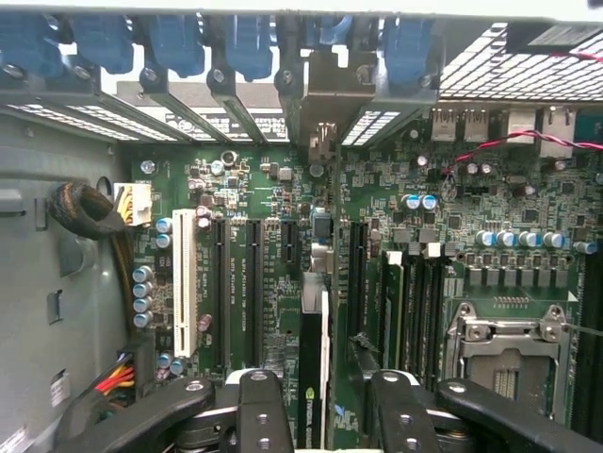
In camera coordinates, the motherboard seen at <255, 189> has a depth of 8.7 in.
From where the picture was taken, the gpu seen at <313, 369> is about 5.9 in away.
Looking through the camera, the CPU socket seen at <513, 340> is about 8.7 in away.
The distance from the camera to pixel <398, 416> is 3.3 in.
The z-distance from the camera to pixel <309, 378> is 6.0 in.
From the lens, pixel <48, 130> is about 6.2 in away.
